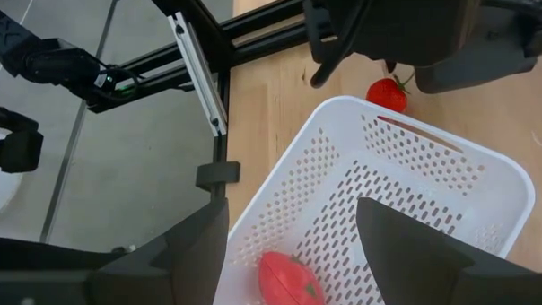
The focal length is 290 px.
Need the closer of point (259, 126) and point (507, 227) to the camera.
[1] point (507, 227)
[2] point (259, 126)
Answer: 1
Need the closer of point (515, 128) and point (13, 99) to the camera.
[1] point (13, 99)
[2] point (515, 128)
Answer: 2
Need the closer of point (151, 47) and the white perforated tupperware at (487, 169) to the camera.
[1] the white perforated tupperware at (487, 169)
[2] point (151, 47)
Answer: 1
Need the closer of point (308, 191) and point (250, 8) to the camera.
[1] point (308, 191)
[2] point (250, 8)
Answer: 1
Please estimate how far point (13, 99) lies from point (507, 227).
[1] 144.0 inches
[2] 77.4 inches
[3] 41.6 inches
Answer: 1
